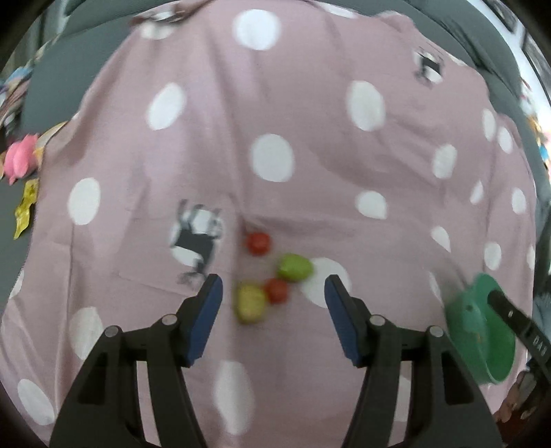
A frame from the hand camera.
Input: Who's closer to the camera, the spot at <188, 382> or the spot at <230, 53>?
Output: spot at <188, 382>
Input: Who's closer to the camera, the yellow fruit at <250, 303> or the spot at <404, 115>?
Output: yellow fruit at <250, 303>
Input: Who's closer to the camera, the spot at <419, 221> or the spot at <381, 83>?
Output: spot at <381, 83>
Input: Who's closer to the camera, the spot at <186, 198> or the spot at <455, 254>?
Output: spot at <186, 198>
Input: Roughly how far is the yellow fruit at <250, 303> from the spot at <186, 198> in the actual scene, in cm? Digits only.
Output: 14.6
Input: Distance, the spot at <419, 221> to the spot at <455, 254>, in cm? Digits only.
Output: 13.8
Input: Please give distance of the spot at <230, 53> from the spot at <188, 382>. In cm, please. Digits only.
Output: 38.6
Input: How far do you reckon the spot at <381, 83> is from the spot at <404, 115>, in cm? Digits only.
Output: 6.0
